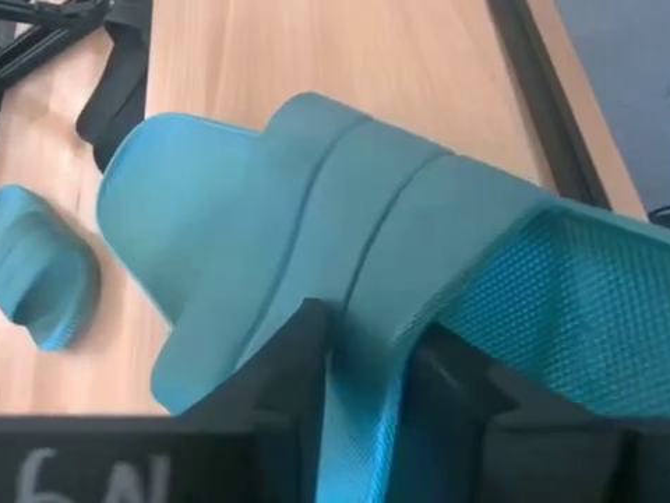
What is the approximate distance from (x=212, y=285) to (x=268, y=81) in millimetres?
128

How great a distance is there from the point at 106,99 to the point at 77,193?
11.8 cm

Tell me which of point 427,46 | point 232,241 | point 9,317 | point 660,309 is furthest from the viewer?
point 9,317

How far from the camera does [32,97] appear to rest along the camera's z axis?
653 millimetres

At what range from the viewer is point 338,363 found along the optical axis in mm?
96

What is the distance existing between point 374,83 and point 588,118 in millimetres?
166

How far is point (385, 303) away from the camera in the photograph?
0.291ft

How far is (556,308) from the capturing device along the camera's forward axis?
0.099 m

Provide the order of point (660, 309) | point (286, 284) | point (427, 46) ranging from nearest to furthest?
1. point (660, 309)
2. point (286, 284)
3. point (427, 46)

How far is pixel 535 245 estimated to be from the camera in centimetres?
9.8

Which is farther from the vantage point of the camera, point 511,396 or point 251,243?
point 251,243

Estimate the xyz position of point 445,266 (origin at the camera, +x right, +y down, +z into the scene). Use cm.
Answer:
(2.0, 0.3, 8.3)

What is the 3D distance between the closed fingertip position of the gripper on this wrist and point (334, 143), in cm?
4.9

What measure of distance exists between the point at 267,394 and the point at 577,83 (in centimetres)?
31.4

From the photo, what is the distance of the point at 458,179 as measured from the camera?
93 millimetres

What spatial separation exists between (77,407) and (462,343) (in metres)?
0.467

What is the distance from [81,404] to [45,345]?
6.9cm

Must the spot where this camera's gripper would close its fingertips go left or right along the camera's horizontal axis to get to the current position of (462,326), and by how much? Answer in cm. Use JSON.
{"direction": "right", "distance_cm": 2.5}

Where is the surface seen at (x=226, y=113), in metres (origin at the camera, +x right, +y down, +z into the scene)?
(-0.057, -0.072, 0.234)

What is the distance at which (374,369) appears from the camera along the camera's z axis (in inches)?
3.47

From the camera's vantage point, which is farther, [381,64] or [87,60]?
[87,60]

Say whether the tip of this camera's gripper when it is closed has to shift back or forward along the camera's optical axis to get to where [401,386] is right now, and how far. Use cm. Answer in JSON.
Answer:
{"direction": "back", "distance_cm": 2.0}

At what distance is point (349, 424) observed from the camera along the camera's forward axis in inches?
3.66

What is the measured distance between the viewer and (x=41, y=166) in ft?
1.924

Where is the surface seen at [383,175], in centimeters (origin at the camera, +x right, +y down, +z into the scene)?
(1.1, -1.7, 10.4)

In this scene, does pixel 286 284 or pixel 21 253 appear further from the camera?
pixel 21 253

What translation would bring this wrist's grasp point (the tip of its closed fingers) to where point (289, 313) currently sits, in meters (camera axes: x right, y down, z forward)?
(-0.015, -0.002, 0.011)
